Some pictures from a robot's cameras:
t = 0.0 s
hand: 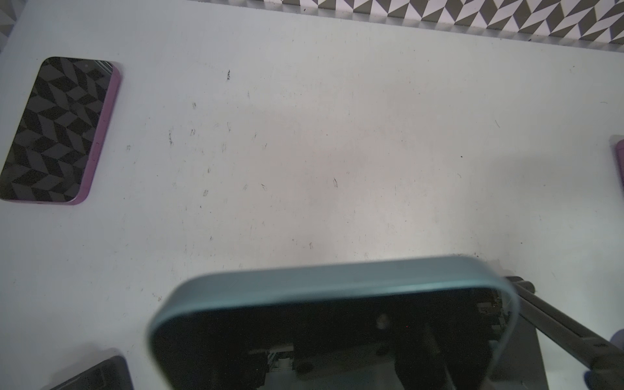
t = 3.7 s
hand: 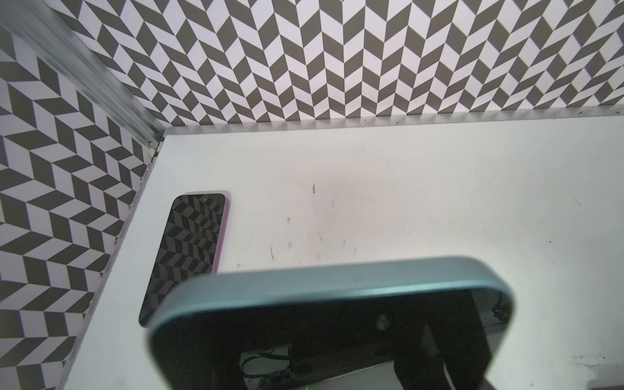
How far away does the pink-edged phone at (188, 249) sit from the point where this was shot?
26.1 cm
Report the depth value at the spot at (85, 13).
25.6 cm
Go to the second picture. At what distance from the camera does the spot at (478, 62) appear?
29.6 cm
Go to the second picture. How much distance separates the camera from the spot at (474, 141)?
31.8 cm
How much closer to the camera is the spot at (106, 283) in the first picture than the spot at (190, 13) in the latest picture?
6.0 cm
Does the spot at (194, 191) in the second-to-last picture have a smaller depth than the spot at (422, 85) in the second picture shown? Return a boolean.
true
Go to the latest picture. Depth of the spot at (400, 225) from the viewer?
26.9 cm
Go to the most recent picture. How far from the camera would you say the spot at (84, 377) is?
22.3 cm
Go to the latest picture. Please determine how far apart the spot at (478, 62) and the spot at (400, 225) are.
23.5 cm
